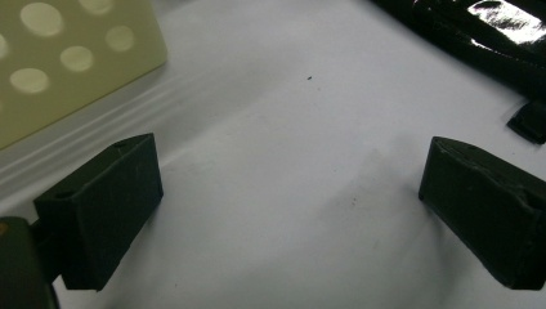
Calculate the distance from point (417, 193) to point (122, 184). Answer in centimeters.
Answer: 9 cm.
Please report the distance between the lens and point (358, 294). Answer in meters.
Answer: 0.08 m.
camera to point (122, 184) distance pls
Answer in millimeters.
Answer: 70 mm.
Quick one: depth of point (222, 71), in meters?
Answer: 0.12 m.
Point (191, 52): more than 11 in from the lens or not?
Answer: No.
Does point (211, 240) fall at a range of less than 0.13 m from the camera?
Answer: Yes.
